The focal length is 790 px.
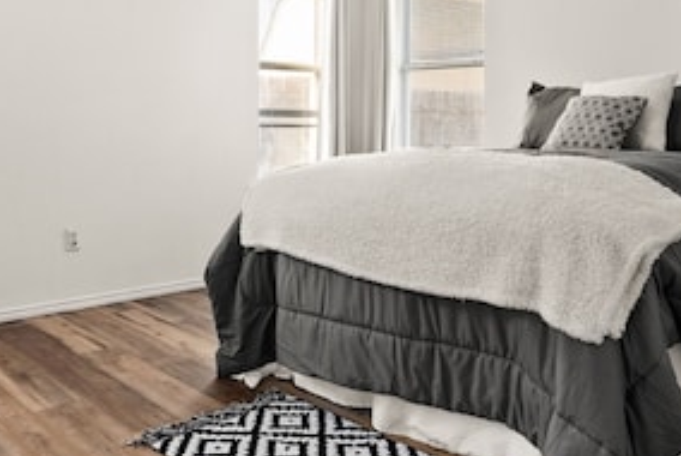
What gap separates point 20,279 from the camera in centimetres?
402

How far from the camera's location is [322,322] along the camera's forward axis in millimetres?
2717

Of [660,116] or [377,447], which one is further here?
[660,116]

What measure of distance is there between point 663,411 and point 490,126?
300cm

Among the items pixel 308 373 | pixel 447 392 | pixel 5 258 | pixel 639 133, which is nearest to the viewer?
pixel 447 392

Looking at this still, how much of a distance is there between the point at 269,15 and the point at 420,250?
3.09 metres

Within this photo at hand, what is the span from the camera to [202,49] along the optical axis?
181 inches

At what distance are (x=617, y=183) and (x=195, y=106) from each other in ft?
9.89

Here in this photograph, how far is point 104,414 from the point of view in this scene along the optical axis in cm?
276

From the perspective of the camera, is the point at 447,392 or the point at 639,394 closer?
the point at 639,394

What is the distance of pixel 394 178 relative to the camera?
2.53m

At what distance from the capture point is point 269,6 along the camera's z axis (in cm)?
497

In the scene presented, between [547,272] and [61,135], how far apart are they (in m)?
2.93

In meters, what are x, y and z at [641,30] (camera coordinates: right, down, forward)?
(1.53, -1.01, 3.93)

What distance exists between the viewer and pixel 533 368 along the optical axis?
2.12m

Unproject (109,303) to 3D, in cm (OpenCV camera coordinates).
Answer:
(-124, 39, 431)

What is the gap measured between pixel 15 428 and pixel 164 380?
1.95 feet

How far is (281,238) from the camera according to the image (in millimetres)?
2800

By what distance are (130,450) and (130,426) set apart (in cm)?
19

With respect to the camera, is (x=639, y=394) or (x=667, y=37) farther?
(x=667, y=37)

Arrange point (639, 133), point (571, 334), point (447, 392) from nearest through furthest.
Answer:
point (571, 334), point (447, 392), point (639, 133)

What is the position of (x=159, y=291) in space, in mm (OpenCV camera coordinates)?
(-1024, 344, 4536)

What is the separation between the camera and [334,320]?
267 centimetres
